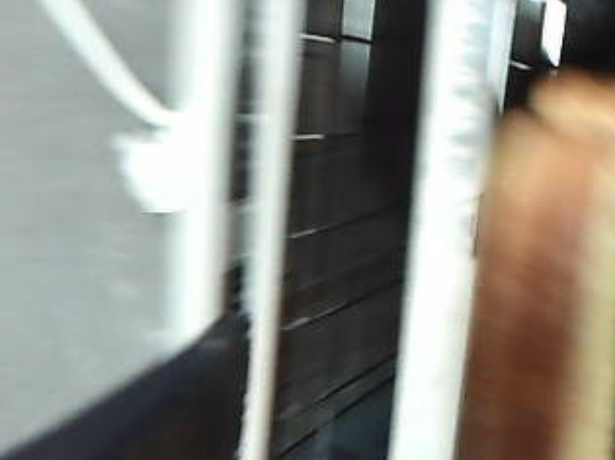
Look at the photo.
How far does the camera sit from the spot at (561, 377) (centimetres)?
18.3 centimetres
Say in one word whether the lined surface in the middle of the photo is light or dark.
Dark
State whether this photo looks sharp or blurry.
Blurry
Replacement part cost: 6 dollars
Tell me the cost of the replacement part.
The replacement part costs 6 dollars.
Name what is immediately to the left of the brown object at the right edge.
A white upright bar
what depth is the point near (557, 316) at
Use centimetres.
18.1 centimetres
